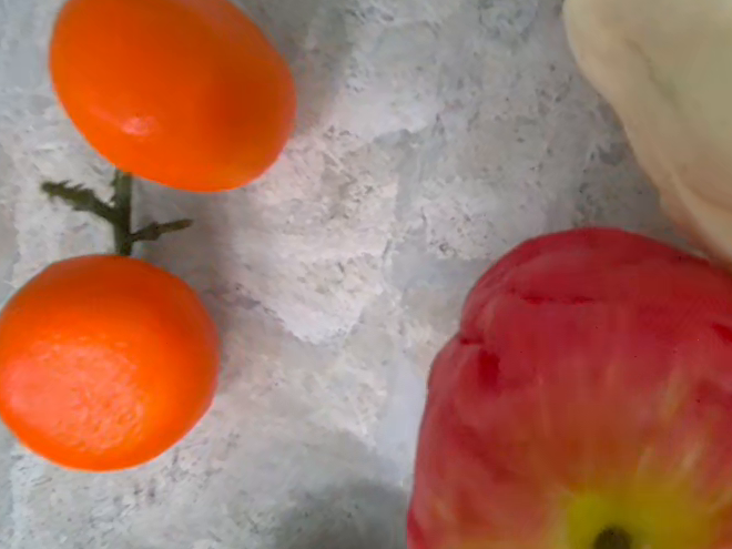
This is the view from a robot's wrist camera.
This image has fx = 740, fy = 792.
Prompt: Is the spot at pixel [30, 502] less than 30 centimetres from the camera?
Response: yes

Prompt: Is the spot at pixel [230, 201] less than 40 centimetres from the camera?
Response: yes

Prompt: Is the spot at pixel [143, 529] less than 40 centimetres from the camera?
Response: yes

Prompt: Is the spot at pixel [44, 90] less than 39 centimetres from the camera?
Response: yes

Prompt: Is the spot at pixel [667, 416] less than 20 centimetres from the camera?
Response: yes

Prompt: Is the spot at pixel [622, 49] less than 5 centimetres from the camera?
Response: no

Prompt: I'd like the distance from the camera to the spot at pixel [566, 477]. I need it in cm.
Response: 8.9

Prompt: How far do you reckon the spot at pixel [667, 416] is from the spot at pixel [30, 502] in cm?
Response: 18.1

